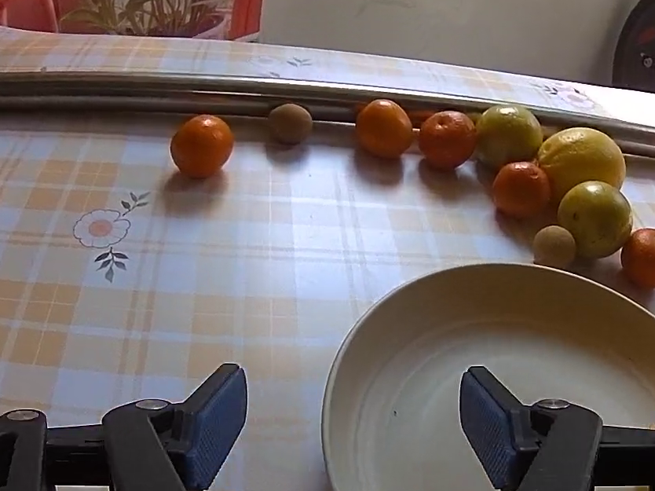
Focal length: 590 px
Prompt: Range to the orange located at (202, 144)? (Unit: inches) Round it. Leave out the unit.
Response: 13

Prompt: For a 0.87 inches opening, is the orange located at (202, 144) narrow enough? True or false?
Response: False.

